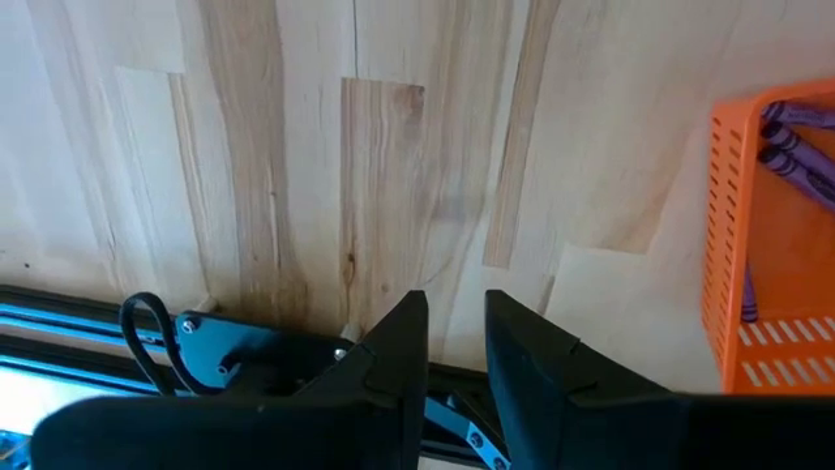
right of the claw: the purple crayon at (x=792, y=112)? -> Yes.
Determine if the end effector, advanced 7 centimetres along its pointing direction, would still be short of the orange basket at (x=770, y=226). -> Yes.
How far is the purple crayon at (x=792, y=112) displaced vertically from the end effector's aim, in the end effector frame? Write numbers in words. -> Four centimetres up.
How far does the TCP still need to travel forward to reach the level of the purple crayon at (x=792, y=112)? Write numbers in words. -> Ten centimetres.
